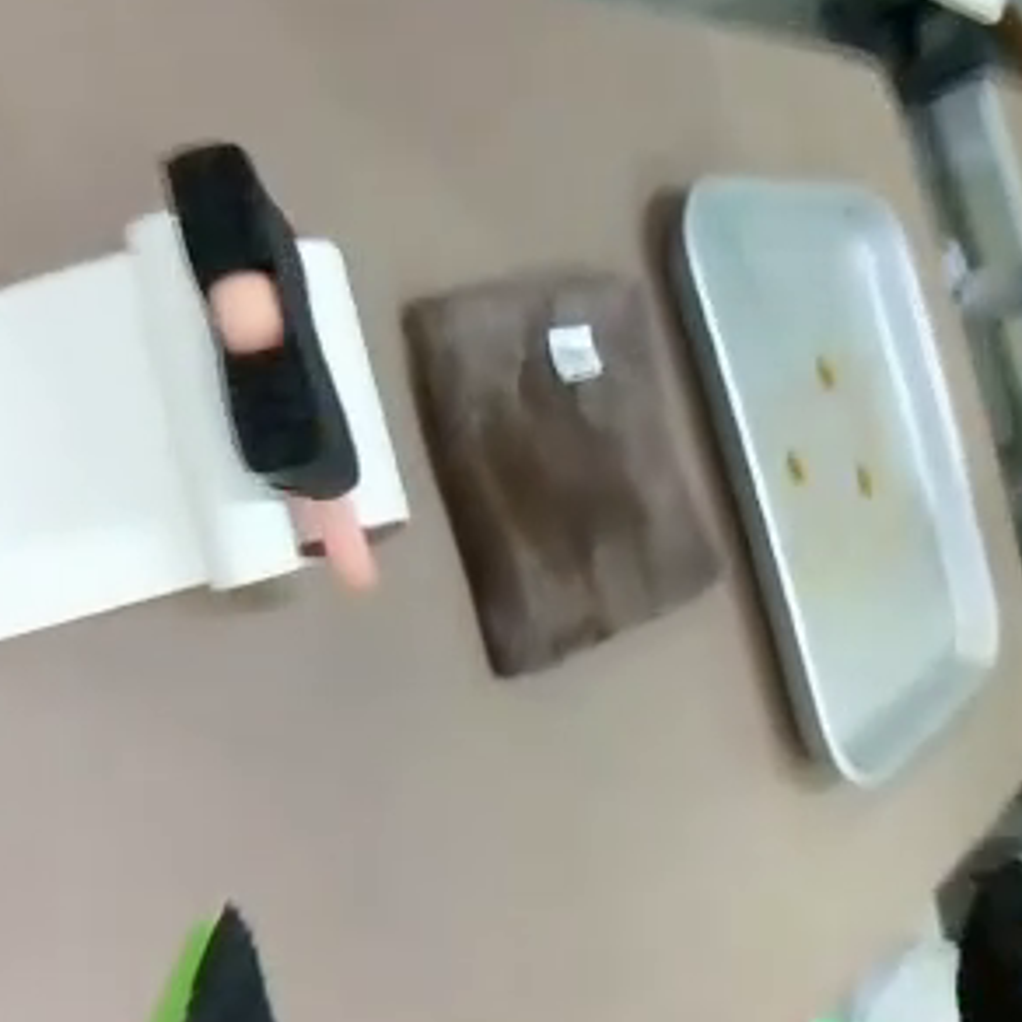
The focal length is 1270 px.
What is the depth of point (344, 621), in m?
0.48
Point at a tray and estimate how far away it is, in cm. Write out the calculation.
Position in the image: (799, 281)
Edges: (769, 185), (925, 740)
Apparent size = √((925 - 769)² + (740 - 185)²) = 577 px
True size ≈ 35.7 cm
Distance from the camera = focal length × true size / apparent size = 1270 × 35.7 / 577 = 78.6 cm
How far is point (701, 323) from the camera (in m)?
0.67
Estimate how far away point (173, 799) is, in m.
0.41
